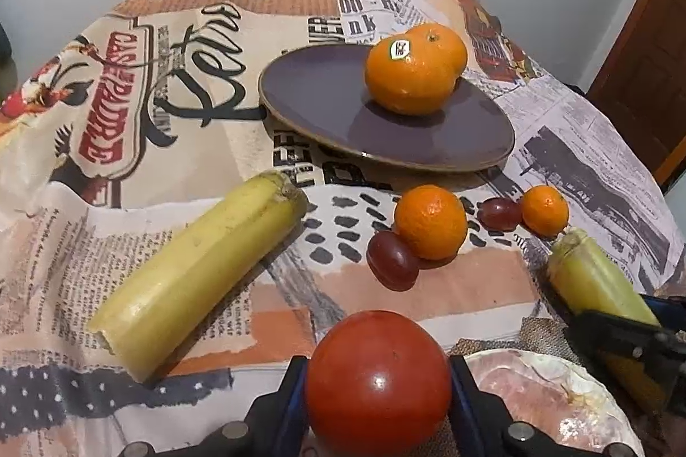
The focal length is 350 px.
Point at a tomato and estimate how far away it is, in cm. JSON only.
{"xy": [377, 387], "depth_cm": 9.1}
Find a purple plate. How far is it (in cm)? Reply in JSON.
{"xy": [314, 88], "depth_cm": 23.0}
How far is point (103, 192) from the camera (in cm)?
15.9
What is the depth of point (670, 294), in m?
0.21
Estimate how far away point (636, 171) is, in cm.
30.8
